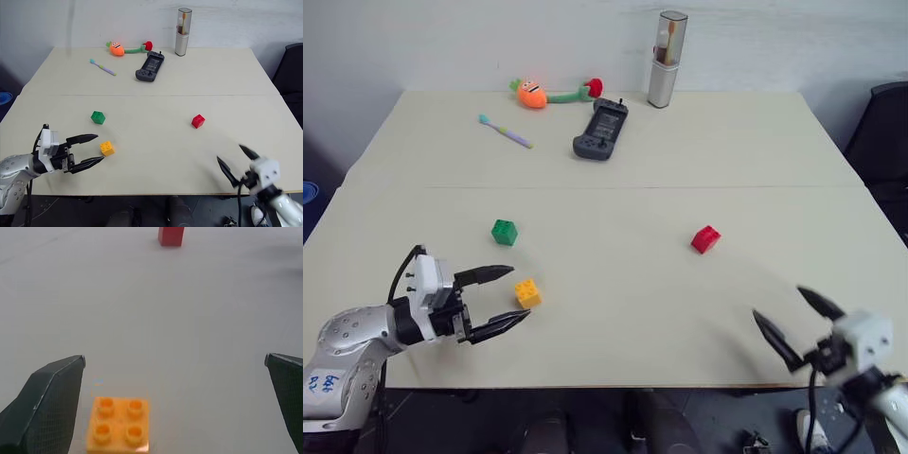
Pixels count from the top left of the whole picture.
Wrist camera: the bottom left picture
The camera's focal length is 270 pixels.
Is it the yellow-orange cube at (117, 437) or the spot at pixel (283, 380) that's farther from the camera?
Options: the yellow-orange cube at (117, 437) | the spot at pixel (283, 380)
the yellow-orange cube at (117, 437)
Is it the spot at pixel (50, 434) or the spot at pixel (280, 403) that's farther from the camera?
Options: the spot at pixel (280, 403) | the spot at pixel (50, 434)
the spot at pixel (280, 403)
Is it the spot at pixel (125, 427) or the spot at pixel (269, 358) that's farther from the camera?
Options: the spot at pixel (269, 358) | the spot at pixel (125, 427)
the spot at pixel (125, 427)
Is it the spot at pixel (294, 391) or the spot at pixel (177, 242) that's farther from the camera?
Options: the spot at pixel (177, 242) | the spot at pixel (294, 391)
the spot at pixel (177, 242)
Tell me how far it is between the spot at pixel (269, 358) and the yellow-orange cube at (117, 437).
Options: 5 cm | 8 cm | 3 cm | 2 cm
8 cm
